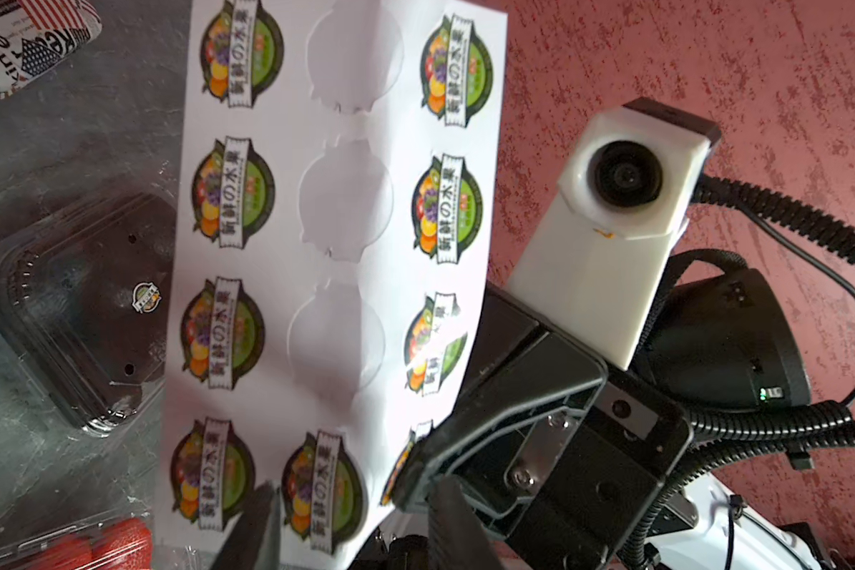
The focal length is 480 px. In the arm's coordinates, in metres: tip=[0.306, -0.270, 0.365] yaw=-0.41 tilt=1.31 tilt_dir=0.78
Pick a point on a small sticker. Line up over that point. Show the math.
Small sticker: at (448, 208)
Going straight down, the gripper lands at: (342, 505)
Gap right in the picture ≈ -0.011 m (measured in the arm's xy plane; from this camera angle, the point appears right of the landing spot)
Gap up in the picture ≈ 0.048 m
Picture right, in the arm's axes = (cos(yaw), sin(yaw)) = (cos(-0.41), sin(-0.41)) = (0.917, -0.399)
Picture up, in the arm's axes = (-sin(yaw), cos(yaw)) = (0.399, 0.917)
Move = gap right * picture right + gap up * picture up = -0.011 * (0.917, -0.399) + 0.048 * (0.399, 0.917) = (0.009, 0.048) m
Goal = tip + move = (0.306, -0.270) + (0.009, 0.048) = (0.315, -0.222) m
Distance to move = sqrt(0.009^2 + 0.048^2) = 0.049 m
Lined up before the move (within 0.02 m)? 0.049 >= 0.02, so no
